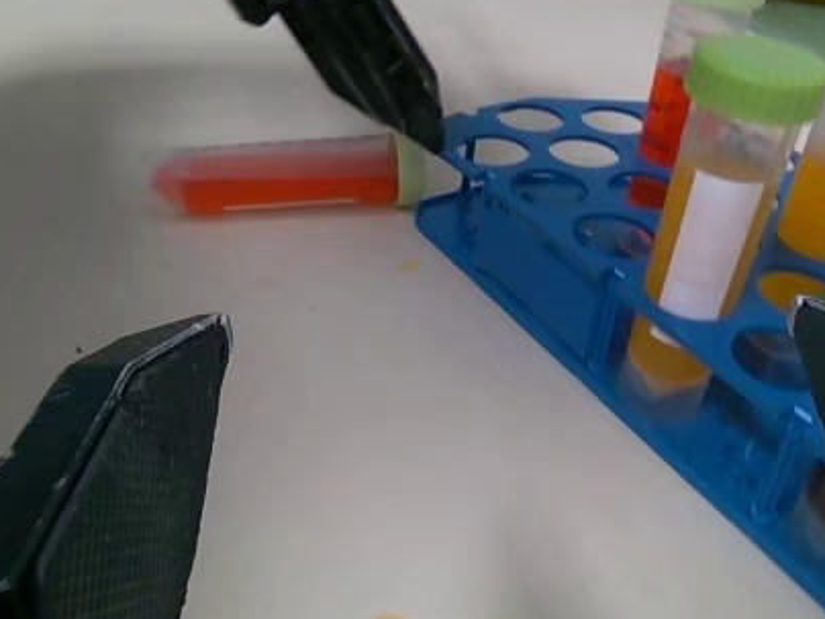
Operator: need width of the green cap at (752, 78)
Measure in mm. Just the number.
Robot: 33
